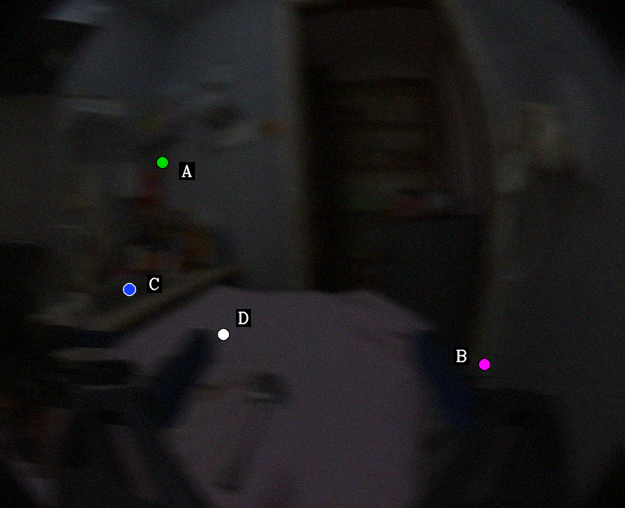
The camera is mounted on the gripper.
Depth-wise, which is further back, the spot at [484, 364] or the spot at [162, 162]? the spot at [162, 162]
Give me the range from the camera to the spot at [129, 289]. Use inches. about 29.9 inches
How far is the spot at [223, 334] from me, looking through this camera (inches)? about 15.2 inches
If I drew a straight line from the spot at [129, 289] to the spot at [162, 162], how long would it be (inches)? about 24.5 inches
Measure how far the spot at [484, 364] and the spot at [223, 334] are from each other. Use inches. about 37.6 inches
